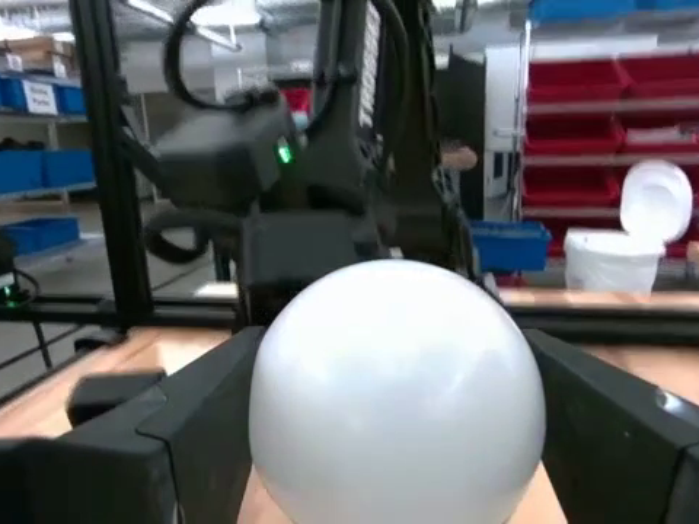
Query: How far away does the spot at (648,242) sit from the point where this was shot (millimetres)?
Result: 1975 mm from the camera.
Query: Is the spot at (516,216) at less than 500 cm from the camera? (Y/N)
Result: Y.
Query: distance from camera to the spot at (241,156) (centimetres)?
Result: Somewhere near 21.6 cm.
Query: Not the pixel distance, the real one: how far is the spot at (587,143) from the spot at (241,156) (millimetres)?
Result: It comes to 2878 mm.
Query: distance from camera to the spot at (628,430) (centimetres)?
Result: It's roughly 6.8 cm from the lens.
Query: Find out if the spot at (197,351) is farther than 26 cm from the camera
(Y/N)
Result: Y.
